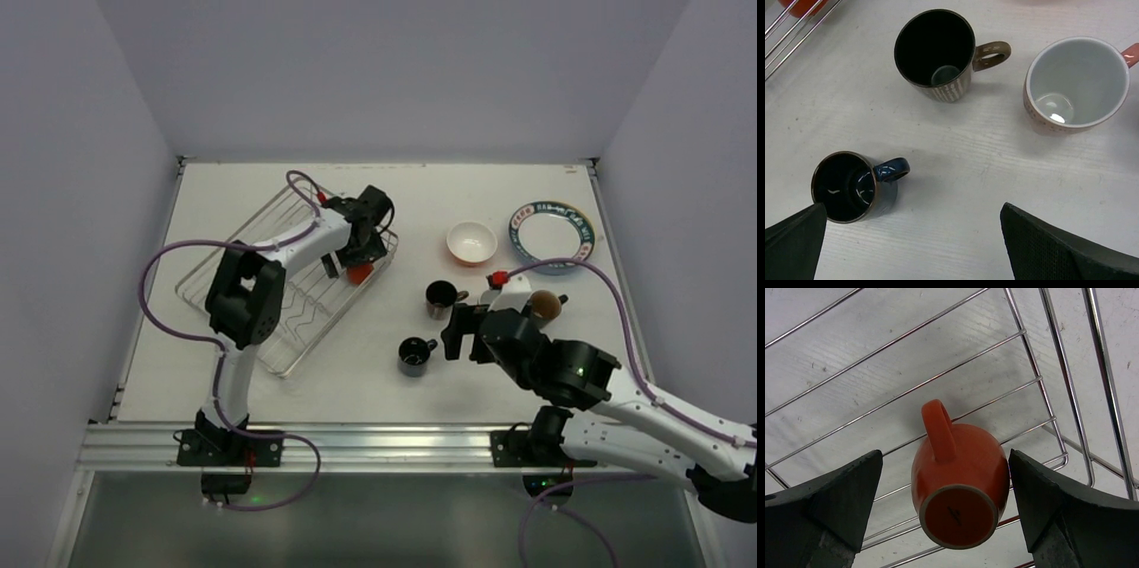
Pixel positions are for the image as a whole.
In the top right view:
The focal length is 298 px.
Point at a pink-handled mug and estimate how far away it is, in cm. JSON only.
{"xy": [1076, 84], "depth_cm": 25.2}
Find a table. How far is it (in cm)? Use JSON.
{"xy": [912, 274], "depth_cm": 31.3}
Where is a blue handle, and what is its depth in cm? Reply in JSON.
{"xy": [892, 169], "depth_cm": 25.5}
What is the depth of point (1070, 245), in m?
0.091
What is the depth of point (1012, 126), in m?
0.301
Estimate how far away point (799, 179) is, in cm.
35.7
